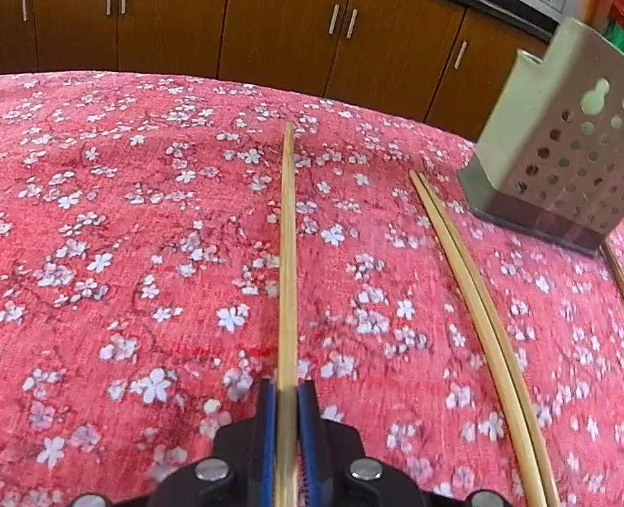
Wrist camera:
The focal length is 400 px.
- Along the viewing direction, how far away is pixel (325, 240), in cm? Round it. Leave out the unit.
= 18
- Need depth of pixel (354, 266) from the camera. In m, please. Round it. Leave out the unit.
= 0.18
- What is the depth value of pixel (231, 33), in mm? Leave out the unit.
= 1155
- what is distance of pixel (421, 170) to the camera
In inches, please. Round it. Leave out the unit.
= 10
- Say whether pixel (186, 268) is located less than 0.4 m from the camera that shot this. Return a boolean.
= True
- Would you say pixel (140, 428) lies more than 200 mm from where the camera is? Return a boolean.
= False
